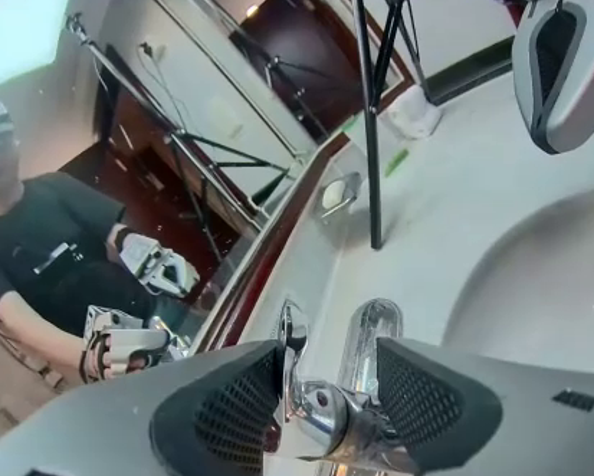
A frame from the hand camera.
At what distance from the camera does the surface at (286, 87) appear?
Roughly 0.661 metres.
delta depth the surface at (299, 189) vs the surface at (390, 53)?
Roughly 0.142 metres.
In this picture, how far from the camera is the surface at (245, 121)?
Roughly 0.786 metres.
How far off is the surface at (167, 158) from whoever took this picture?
Roughly 1.566 metres.
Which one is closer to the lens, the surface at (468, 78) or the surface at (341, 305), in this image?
The surface at (341, 305).
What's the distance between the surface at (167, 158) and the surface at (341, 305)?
Roughly 1.824 metres.
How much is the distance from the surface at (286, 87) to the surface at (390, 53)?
Roughly 0.542 metres.
